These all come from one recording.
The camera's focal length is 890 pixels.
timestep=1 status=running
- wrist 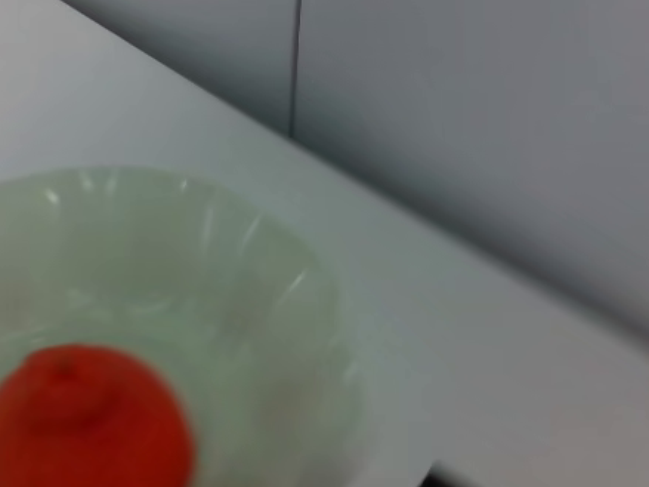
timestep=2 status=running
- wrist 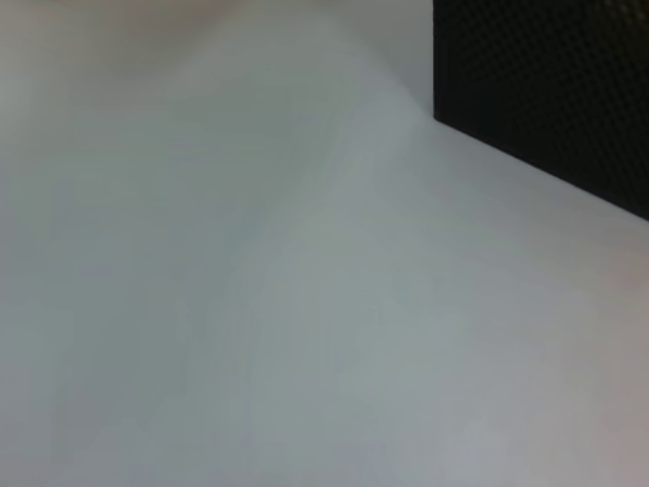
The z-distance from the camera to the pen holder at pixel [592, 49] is 18.8 centimetres.
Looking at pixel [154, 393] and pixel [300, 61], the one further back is pixel [300, 61].
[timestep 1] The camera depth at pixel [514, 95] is 44.5 centimetres.
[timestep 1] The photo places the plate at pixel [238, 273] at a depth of 42.0 centimetres.
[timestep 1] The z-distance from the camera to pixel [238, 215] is 42.3 centimetres.
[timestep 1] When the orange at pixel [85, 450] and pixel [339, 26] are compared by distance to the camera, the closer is the orange at pixel [85, 450].
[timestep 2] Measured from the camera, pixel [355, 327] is 23.1 centimetres away.
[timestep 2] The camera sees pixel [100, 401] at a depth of 23.1 centimetres.
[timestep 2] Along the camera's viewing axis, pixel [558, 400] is 21.8 centimetres out.
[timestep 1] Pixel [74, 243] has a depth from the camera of 42.7 centimetres.
